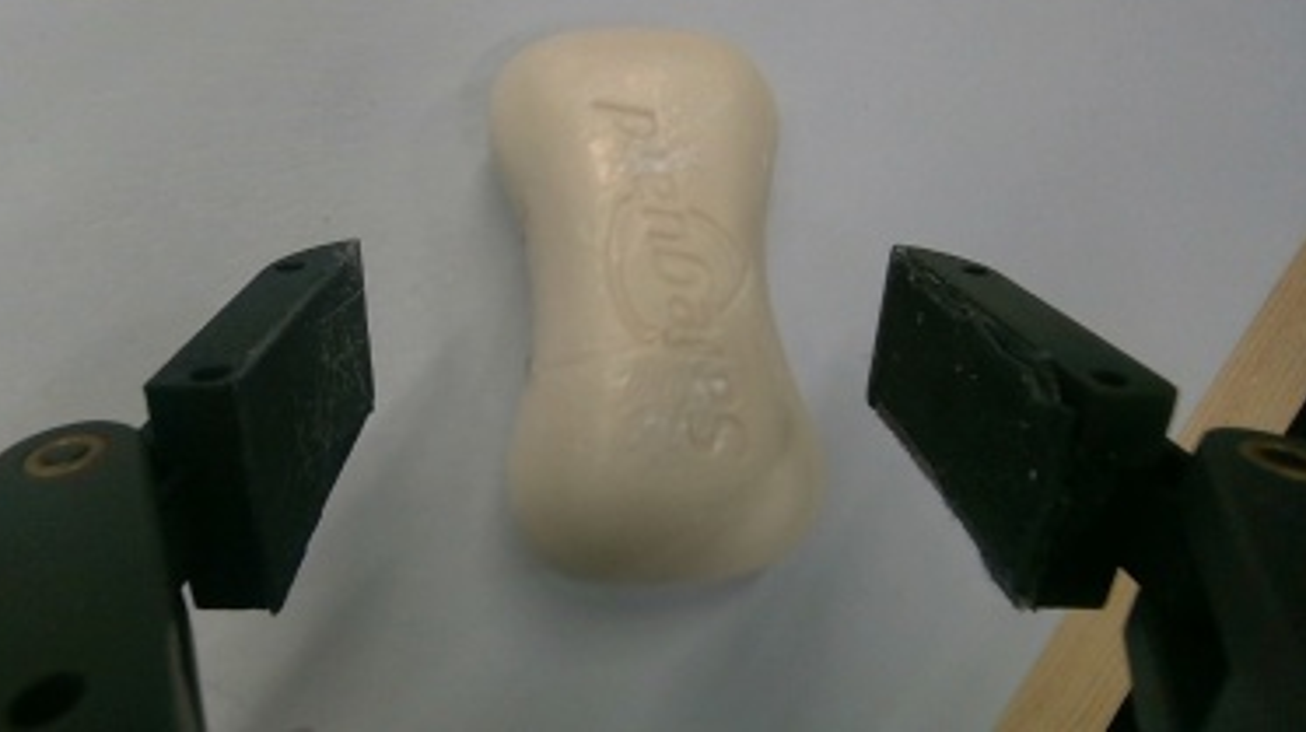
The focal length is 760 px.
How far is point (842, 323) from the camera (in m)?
0.15
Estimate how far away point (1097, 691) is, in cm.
14.2
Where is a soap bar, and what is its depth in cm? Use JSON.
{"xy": [663, 460], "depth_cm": 11.1}
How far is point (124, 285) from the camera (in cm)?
13.7
